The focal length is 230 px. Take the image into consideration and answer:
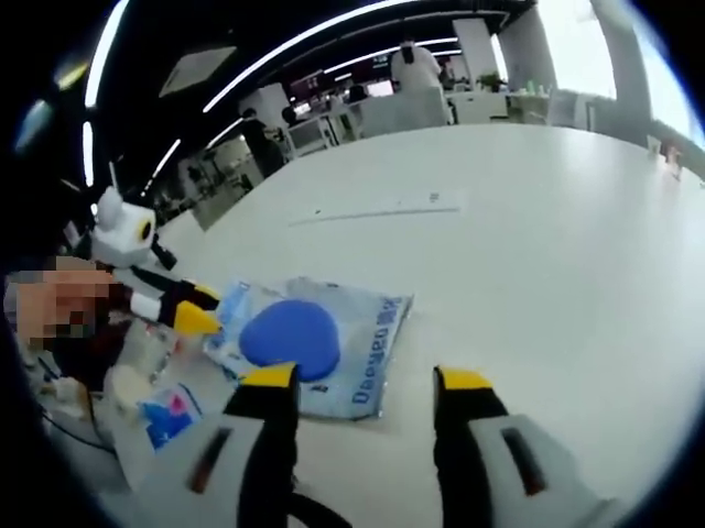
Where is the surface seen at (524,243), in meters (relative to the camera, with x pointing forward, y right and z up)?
(0.195, 0.168, 0.025)

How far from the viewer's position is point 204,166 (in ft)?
13.679

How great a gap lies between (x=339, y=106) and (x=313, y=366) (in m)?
3.672

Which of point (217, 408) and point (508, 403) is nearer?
point (508, 403)

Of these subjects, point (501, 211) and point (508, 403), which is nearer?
point (508, 403)

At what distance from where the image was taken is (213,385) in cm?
18.4

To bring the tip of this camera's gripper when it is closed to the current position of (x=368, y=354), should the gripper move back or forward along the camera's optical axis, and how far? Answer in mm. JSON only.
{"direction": "forward", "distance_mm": 25}

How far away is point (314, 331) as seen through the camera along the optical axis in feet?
0.615

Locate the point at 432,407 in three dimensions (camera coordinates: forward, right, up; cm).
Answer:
(12.5, 4.6, -9.1)

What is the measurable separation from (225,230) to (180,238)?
1.484m

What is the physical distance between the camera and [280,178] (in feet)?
2.496

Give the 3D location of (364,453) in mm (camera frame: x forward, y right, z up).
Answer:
(113, 1, -120)

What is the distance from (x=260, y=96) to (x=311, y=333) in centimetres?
596.9

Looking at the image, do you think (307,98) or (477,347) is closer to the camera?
(477,347)

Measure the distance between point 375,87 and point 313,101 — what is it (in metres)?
0.975

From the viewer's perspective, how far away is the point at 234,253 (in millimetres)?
402

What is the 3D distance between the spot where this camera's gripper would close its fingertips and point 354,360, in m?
0.036

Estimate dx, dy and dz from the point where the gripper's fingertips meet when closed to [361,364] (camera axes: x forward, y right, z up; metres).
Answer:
(0.023, -0.011, -0.012)

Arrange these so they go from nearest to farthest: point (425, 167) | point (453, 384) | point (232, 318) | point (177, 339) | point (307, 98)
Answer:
point (453, 384)
point (232, 318)
point (177, 339)
point (425, 167)
point (307, 98)

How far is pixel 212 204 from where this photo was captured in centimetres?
430.8

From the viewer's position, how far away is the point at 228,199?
14.172 feet

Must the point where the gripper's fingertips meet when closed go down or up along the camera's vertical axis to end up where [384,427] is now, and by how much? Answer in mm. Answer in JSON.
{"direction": "down", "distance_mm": 49}

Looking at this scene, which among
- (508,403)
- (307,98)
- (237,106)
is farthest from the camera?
(237,106)

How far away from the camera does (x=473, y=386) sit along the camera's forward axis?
0.266 feet

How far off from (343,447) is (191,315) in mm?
184

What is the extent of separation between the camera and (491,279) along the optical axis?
0.181 metres

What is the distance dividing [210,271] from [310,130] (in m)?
2.607
